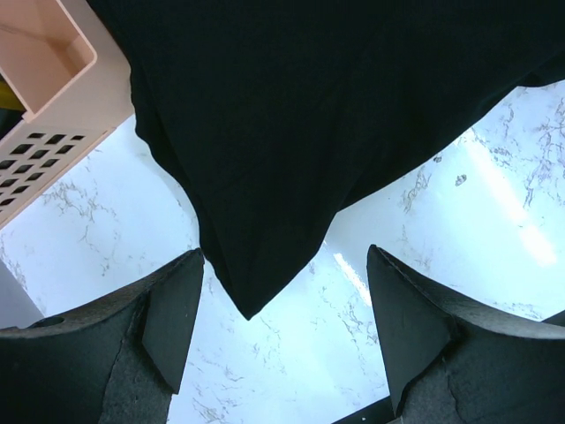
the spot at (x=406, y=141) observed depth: 263 mm
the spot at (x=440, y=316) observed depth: 78 mm
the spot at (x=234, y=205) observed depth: 294 mm
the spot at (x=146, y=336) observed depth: 90 mm
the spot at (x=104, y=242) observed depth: 339 mm
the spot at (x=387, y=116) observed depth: 263 mm
